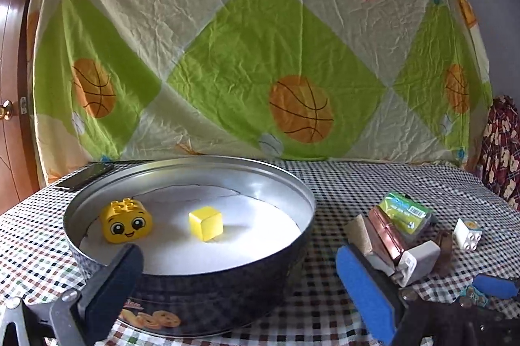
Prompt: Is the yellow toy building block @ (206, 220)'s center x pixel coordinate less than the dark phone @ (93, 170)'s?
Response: no

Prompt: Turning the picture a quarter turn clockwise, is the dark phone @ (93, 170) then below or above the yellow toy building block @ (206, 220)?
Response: above

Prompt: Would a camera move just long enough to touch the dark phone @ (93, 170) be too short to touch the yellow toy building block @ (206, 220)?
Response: no

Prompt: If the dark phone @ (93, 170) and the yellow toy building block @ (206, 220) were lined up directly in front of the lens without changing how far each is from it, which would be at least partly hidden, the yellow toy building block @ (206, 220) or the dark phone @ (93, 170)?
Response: the dark phone

